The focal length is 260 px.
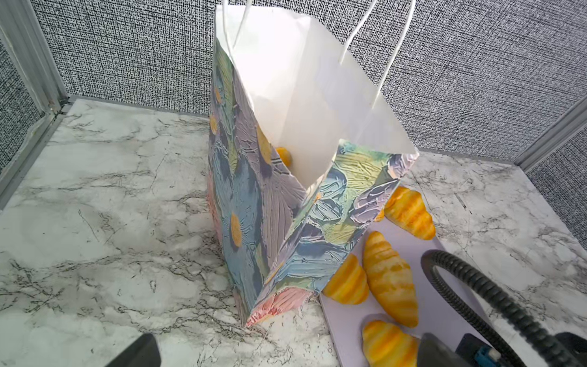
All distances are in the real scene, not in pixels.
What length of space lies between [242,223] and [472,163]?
70.6 cm

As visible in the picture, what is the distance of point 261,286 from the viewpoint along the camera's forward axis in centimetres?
23.4

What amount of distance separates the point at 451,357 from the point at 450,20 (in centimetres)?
61.9

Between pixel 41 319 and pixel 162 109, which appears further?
pixel 162 109

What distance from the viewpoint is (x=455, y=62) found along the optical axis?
590 mm

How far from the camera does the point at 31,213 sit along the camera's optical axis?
1.141ft

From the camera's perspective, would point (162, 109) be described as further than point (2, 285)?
Yes

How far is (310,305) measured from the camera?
373mm

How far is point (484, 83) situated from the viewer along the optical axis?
634 millimetres

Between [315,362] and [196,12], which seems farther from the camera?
[196,12]

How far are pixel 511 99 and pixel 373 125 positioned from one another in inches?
25.74

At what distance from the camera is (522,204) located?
2.170ft

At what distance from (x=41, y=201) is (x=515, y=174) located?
1.038 metres

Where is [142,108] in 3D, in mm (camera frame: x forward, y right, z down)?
(529, -304, -139)

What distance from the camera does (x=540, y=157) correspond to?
30.54 inches

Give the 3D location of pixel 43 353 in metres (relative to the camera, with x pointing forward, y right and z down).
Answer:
(0.264, -0.268, 0.170)

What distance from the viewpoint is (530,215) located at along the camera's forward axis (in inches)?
25.32

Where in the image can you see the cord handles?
(409, 17)
